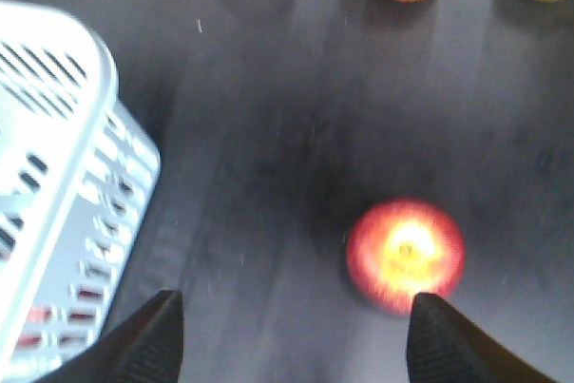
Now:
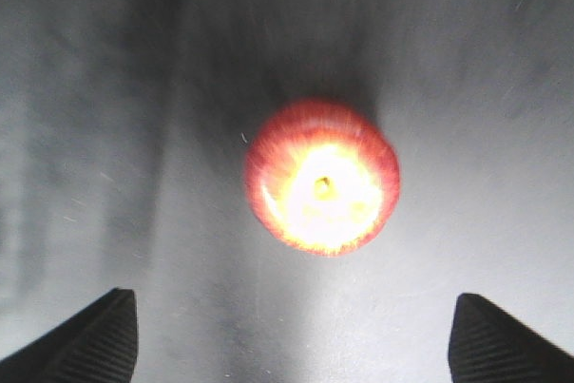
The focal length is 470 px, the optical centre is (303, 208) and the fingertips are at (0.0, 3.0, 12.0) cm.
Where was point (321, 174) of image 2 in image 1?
[406, 240]
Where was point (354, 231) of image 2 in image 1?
[430, 281]
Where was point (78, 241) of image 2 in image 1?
[215, 306]
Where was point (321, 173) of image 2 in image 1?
[406, 239]
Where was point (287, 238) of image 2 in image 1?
[379, 283]
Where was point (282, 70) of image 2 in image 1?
[373, 194]
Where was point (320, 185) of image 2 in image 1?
[403, 250]
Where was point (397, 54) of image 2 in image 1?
[457, 188]
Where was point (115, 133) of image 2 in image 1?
[253, 229]
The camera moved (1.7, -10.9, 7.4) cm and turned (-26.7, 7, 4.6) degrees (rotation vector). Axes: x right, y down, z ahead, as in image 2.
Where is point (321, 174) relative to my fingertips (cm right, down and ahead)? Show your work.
Same point in image 1: (406, 240)
Lens distortion: small
Without the rotation = (406, 240) rotated by (26.7, -7, -4.6) degrees = (345, 5)
Shift in y = 5 - 174 = -169 px
Pixels from centre = 5 - 208 = -203 px
Depth = (focal length · move down - pixels from centre · move ahead) / shift = (470 · (-10.9) - (-203) · 7.4) / (-169) = (-5123 - (-1502.2)) / (-169) = -3620.8 / (-169) = 21.4 cm
Right of the camera = (x - centre x) · depth / focal length = (321 - 303) · 21.4 / 470 = 0.8 cm
Down from the camera = (y - centre y) · depth / focal length = (174 - 208) · 21.4 / 470 = -1.5 cm
From the fingertips = (right, down, depth) - fingertips = (0.8, -1.5, 21.4) - (0.0, 3.0, 12.0) = (0.8, -4.5, 9.4) cm
Would the fingertips close on that exact spot? no
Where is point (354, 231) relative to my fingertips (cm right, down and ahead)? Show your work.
Same point in image 1: (430, 281)
Lens distortion: small
Without the rotation = (430, 281) rotated by (26.7, -7, -4.6) degrees = (370, 49)
Shift in y = 49 - 231 = -182 px
Pixels from centre = 49 - 208 = -159 px
Depth = (focal length · move down - pixels from centre · move ahead) / shift = (470 · (-10.9) - (-159) · 7.4) / (-182) = (-5123 - (-1176.6)) / (-182) = -3946.4 / (-182) = 21.7 cm
Right of the camera = (x - centre x) · depth / focal length = (354 - 303) · 21.7 / 470 = 2.4 cm
Down from the camera = (y - centre y) · depth / focal length = (231 - 208) · 21.7 / 470 = 1.1 cm
From the fingertips = (right, down, depth) - fingertips = (2.4, 1.1, 21.7) - (0.0, 3.0, 12.0) = (2.4, -1.9, 9.7) cm
Would the fingertips close on that exact spot? no
